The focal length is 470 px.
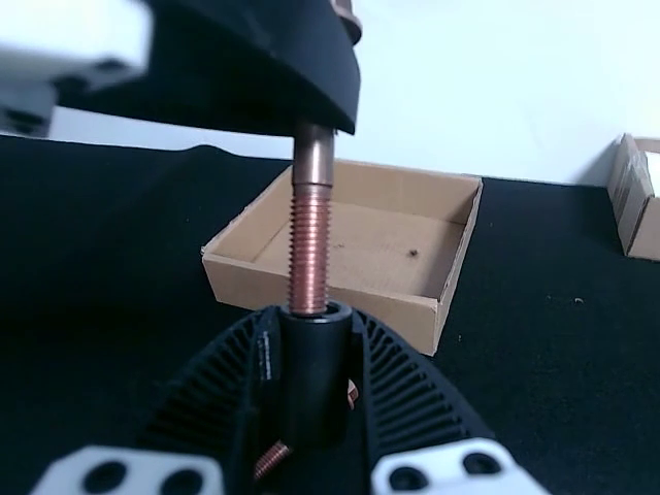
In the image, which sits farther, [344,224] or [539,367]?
[344,224]

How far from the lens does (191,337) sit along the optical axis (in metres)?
0.306

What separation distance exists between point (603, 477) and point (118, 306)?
12.06 inches

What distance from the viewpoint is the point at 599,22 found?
1.159ft

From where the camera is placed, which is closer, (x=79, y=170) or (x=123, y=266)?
(x=123, y=266)

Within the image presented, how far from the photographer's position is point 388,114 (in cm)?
43.6

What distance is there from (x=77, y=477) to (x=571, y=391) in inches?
10.03

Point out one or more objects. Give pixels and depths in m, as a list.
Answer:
- sleeve [310,370]: 0.118 m

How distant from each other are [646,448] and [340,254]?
21.7 centimetres

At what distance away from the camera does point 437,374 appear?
0.327ft

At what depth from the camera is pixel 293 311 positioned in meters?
0.121

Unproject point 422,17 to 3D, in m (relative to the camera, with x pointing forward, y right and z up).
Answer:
(0.383, 0.079, 0.182)

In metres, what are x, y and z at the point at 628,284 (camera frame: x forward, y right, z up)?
(0.317, 0.205, -0.029)

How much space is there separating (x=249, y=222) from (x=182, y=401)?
264 mm

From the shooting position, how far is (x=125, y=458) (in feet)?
0.243

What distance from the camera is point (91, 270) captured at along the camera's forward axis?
368 mm

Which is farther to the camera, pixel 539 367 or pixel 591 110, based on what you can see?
pixel 591 110

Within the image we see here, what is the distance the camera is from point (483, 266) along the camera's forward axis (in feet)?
1.127
